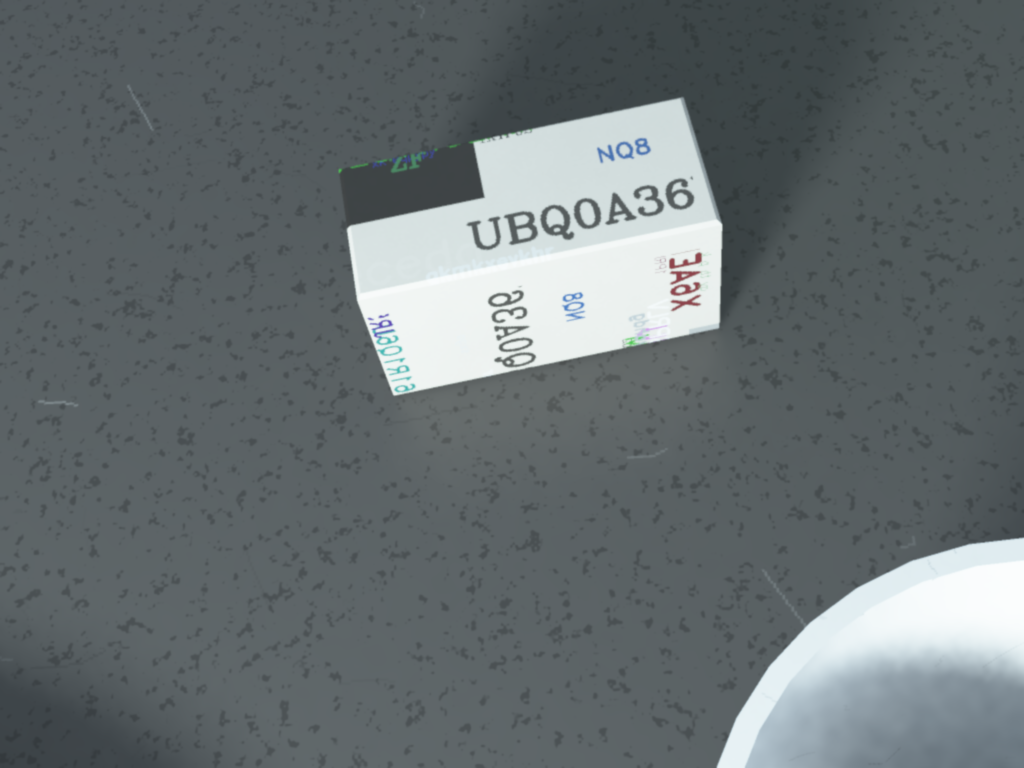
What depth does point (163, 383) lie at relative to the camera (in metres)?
0.316

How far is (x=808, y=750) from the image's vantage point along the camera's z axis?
19.9 centimetres

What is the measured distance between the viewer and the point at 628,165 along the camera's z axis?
0.923 ft

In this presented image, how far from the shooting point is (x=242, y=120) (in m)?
0.349

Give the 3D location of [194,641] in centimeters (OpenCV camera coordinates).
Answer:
(-6.3, 5.1, 28.6)

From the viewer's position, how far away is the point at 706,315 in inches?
11.85

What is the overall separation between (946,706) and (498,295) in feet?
0.376

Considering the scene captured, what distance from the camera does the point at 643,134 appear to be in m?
0.284

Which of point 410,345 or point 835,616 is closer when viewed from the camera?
point 835,616

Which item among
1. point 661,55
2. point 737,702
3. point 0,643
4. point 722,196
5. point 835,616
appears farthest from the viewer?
point 661,55

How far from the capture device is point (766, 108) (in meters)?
0.334

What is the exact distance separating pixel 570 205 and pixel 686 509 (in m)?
0.064

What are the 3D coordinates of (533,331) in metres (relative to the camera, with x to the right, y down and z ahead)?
(0.004, -0.011, 0.295)

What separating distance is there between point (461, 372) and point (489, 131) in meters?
0.067

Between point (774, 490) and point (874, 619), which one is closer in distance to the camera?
point (874, 619)

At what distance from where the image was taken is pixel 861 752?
0.216m

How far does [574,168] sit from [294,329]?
0.076 metres
